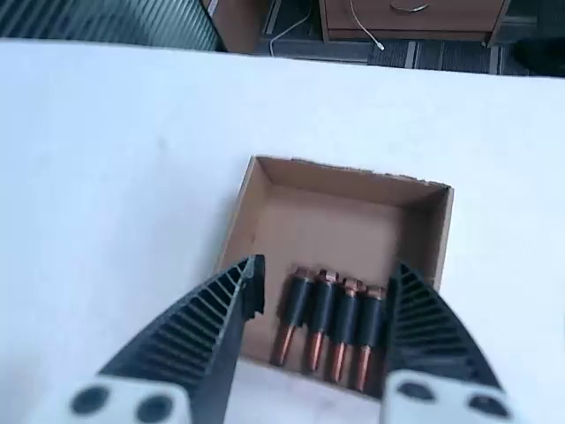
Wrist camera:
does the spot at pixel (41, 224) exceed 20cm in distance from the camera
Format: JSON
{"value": true}
